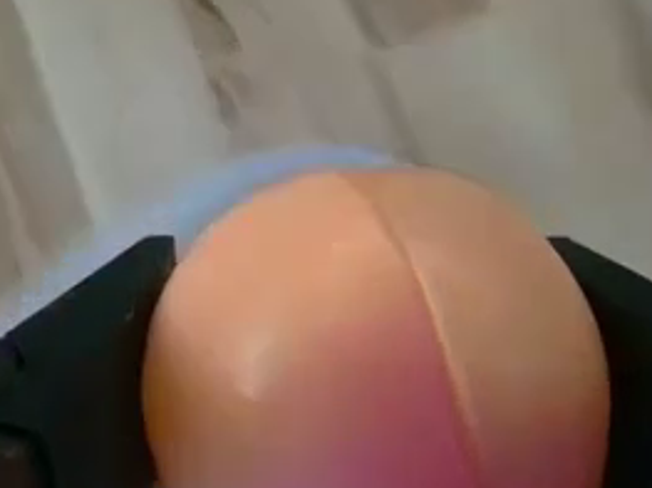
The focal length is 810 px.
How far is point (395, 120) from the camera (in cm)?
24.0
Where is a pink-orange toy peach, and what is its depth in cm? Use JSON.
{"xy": [378, 365], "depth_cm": 7.2}
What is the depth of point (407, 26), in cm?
24.8
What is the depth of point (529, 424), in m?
0.07
